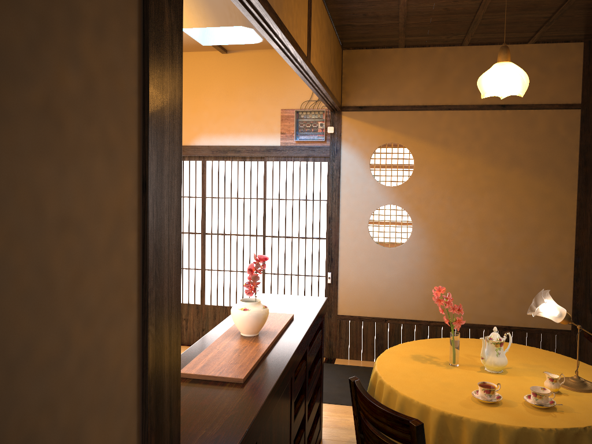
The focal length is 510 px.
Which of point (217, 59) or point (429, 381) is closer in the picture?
point (429, 381)

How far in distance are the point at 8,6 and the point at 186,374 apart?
1.59m

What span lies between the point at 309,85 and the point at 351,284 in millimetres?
2184

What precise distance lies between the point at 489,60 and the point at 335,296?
8.71ft

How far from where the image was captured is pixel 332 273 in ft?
16.6

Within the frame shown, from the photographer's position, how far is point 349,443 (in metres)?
3.44

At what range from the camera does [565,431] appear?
88.0 inches

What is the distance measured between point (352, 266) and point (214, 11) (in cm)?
277

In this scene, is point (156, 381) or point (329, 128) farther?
point (329, 128)

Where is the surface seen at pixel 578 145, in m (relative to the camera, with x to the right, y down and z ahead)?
(2.54, -0.55, 4.60)

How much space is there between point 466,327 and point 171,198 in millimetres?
4236

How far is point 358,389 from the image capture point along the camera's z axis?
1.99 meters

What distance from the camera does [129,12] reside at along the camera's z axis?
41.9 inches

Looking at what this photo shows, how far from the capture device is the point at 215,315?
5382mm

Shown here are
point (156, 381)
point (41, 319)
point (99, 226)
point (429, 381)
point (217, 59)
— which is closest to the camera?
point (41, 319)

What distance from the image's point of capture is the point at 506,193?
4.73 metres

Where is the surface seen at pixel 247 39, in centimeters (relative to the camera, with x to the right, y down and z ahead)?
(-36, -122, 373)

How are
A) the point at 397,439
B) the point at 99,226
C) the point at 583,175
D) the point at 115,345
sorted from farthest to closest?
the point at 583,175 > the point at 397,439 > the point at 115,345 > the point at 99,226

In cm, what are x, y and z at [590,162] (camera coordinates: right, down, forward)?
(263, -40, 458)

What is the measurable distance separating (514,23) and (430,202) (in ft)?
5.51

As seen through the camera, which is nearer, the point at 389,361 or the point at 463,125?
the point at 389,361

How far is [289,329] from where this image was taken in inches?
106

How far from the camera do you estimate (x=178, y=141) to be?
1283 mm
